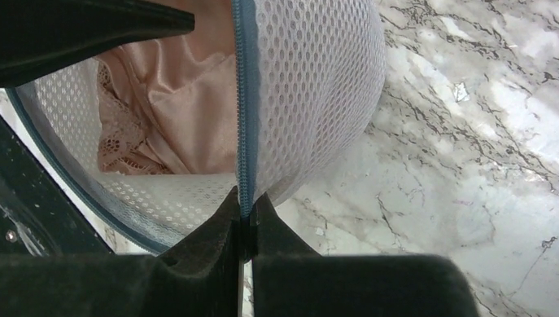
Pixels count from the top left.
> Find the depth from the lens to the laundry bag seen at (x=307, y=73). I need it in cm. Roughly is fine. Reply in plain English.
The z-distance from the camera to the laundry bag seen at (x=307, y=73) is 12 centimetres.
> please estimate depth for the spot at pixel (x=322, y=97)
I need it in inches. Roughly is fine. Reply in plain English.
From the lens, the spot at pixel (x=322, y=97) is about 5 inches away.
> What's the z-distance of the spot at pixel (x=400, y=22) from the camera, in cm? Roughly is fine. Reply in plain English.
Measured from the camera, the spot at pixel (x=400, y=22) is 21 centimetres away.
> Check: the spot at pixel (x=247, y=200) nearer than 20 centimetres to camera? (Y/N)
Y
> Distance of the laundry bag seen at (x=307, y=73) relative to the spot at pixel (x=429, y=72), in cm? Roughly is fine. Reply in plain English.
The spot at pixel (x=429, y=72) and the laundry bag seen at (x=307, y=73) sit about 12 centimetres from each other.
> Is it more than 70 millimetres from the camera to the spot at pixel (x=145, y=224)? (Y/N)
Y
